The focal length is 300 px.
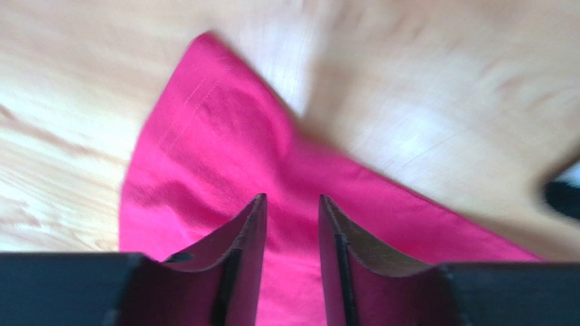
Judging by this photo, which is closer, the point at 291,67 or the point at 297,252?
the point at 291,67

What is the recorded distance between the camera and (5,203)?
234 millimetres

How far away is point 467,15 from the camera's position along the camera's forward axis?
135mm

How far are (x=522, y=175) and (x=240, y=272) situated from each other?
16.7 cm

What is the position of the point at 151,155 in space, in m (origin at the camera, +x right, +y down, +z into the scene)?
(-0.094, -0.007, 0.194)

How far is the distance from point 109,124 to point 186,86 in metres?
0.063

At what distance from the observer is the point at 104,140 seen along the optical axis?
19.4cm

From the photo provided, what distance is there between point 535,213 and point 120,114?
259 mm

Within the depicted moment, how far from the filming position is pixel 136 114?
0.600 feet

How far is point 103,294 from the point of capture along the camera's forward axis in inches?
1.22

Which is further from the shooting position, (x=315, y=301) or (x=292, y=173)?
(x=315, y=301)

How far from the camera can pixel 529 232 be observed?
0.177m

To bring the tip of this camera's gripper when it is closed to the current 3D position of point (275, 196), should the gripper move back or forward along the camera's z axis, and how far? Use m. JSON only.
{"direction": "forward", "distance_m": 0.043}

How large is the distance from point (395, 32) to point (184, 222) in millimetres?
181

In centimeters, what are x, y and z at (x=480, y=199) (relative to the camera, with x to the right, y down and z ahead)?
(11.0, 2.0, 17.3)

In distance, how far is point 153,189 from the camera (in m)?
0.205

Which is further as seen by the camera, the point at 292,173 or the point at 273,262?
the point at 273,262

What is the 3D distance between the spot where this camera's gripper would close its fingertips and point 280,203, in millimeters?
46

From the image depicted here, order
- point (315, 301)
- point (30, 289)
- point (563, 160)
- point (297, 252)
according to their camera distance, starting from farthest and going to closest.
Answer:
point (315, 301) > point (297, 252) > point (563, 160) > point (30, 289)

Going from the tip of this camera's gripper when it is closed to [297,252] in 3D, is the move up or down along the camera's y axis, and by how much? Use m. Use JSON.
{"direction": "down", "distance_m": 0.043}

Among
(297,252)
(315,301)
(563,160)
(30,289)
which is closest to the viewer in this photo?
(30,289)

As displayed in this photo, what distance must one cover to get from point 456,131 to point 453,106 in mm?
14

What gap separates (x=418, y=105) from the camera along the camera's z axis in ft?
0.510

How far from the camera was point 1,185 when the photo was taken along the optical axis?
226mm

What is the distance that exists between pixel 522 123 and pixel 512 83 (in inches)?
0.89

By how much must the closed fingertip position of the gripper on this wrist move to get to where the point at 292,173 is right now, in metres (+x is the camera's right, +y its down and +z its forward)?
(0.000, -0.014, 0.033)

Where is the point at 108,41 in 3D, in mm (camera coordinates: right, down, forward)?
(-105, -71, 165)
